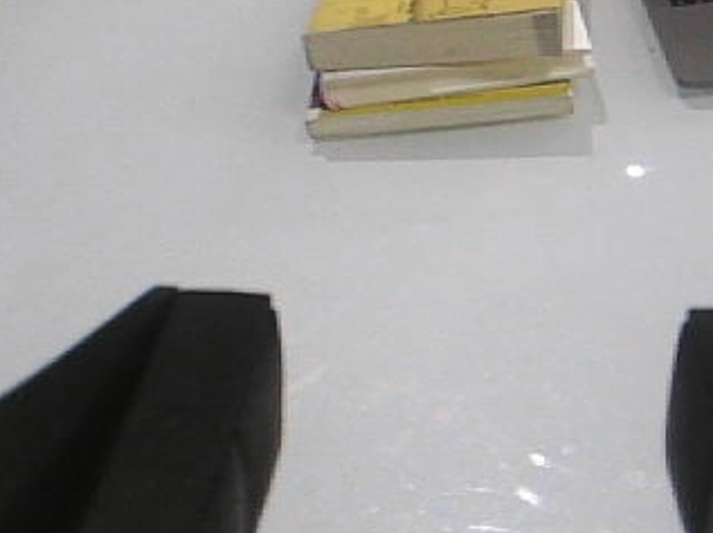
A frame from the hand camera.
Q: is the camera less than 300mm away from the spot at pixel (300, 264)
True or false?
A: false
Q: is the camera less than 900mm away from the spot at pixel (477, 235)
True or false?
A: true
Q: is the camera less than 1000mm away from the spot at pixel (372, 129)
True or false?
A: true
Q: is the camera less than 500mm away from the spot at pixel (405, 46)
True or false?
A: false
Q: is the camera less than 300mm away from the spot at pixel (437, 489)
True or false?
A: false
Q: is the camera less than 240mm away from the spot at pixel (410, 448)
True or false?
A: false
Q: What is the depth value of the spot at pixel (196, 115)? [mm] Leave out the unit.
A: 686
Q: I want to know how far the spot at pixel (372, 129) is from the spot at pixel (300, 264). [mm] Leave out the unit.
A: 113
